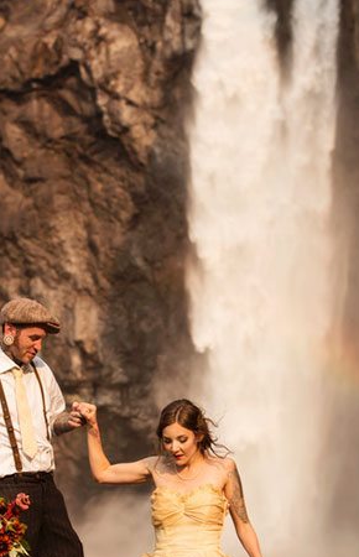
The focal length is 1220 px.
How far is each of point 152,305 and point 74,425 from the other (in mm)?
31496

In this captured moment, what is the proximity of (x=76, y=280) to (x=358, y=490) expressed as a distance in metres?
11.1

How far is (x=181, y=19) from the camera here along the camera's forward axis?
38.8m

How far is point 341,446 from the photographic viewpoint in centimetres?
3772

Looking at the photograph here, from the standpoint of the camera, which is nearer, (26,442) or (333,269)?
(26,442)

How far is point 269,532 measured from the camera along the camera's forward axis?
1466 inches

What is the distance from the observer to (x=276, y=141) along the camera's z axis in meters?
38.6

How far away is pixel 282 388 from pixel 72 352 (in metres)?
6.69

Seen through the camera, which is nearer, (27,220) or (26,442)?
(26,442)

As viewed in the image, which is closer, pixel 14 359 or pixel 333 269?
pixel 14 359

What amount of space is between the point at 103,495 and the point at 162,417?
32.6 meters

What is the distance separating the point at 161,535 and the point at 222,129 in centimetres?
3259

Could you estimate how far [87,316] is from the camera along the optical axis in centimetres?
3849

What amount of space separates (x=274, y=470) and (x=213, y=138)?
1070 centimetres

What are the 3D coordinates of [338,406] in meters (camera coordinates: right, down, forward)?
(5.01, 4.03, 38.08)

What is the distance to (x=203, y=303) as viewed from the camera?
127ft

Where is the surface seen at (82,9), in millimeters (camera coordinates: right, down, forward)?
(-3069, -8491, 39019)

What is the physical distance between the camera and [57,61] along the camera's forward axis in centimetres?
3804

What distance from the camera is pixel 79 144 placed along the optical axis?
38.5 m

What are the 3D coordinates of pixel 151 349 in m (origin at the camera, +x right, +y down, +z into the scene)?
(-0.89, 2.28, 38.82)

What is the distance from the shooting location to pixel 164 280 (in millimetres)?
38785
